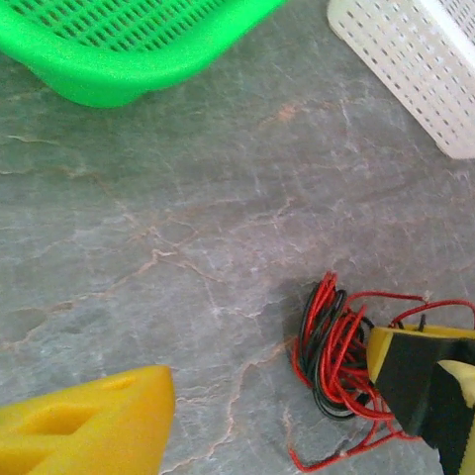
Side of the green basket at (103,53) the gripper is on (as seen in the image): right
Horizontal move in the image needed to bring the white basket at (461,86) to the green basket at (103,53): left.
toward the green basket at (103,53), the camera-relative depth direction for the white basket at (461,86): closer
